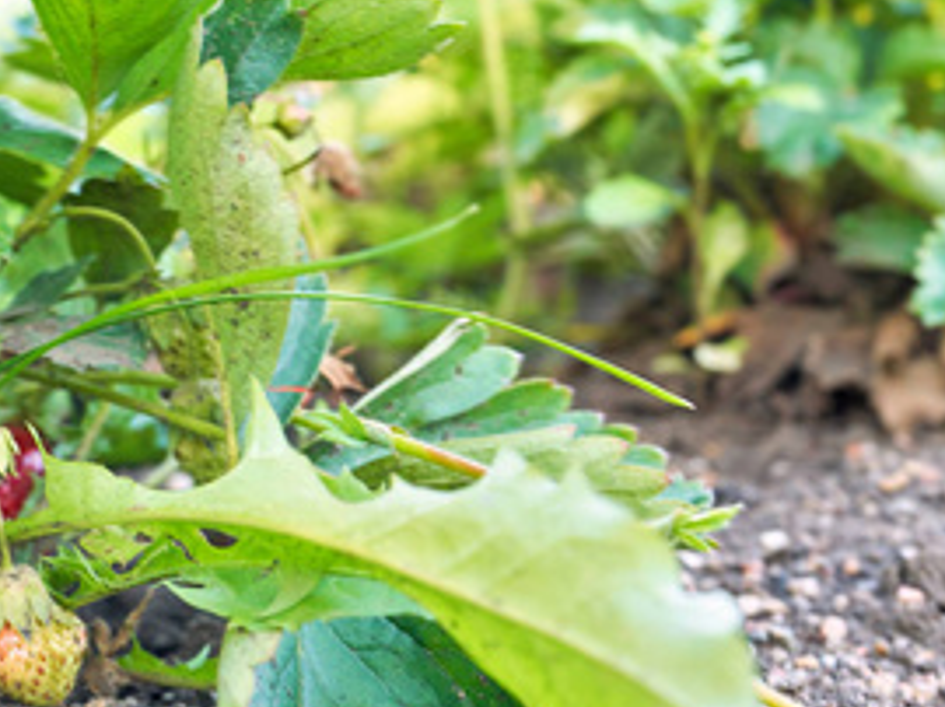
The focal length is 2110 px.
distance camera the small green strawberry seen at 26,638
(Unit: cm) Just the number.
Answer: 41.4
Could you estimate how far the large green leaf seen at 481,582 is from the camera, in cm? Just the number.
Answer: 35.0
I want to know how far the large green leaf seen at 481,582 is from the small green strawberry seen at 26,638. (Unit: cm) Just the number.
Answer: 10.5
